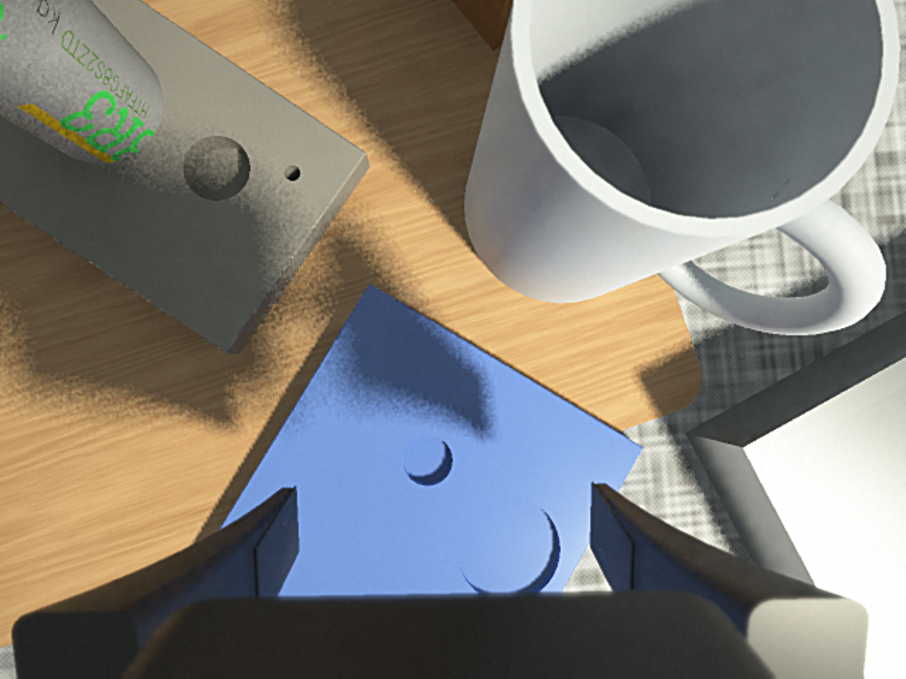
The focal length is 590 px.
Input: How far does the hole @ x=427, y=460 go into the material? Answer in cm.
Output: 0.5 cm.
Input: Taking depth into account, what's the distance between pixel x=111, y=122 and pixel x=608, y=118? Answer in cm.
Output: 15.3 cm.
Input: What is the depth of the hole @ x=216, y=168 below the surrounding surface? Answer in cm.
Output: 1.0 cm.
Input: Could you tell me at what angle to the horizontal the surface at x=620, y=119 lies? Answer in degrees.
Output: 90°.
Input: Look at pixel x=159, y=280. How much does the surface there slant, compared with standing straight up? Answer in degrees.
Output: 90°.
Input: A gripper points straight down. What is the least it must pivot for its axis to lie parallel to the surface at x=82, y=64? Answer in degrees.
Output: 0°.
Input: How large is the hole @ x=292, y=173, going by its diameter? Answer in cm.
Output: 0.5 cm.
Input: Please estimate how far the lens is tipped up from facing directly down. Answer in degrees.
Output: 4°.
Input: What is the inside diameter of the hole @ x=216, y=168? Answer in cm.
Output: 2.1 cm.
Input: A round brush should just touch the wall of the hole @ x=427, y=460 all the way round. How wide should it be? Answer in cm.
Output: 1.6 cm.
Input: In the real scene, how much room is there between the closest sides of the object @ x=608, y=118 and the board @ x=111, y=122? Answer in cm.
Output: 3.4 cm.
